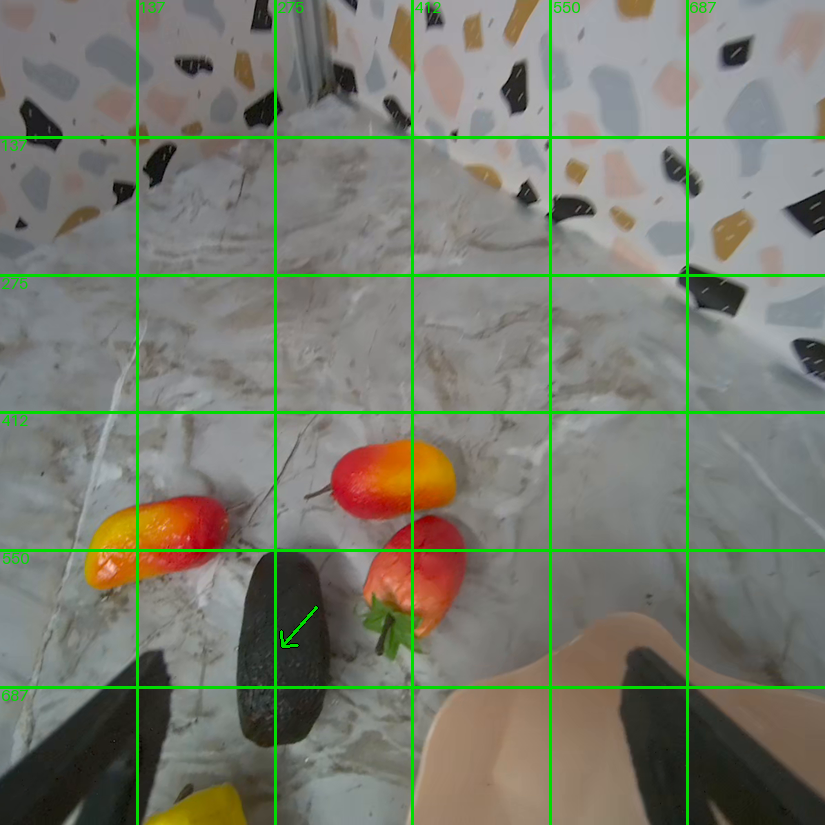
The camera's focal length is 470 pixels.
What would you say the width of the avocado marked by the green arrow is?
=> 0.048 m
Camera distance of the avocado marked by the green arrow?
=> 0.241 m
